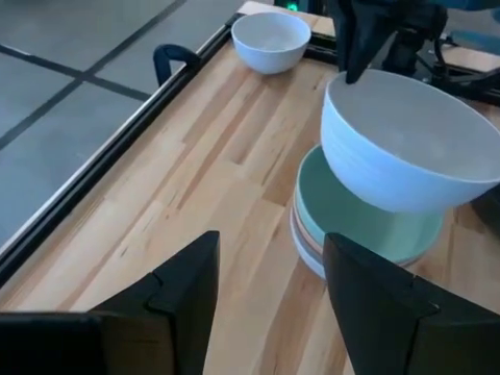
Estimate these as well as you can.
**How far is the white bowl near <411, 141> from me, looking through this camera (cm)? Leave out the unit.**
31.8

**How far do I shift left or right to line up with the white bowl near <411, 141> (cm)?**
right 14.5

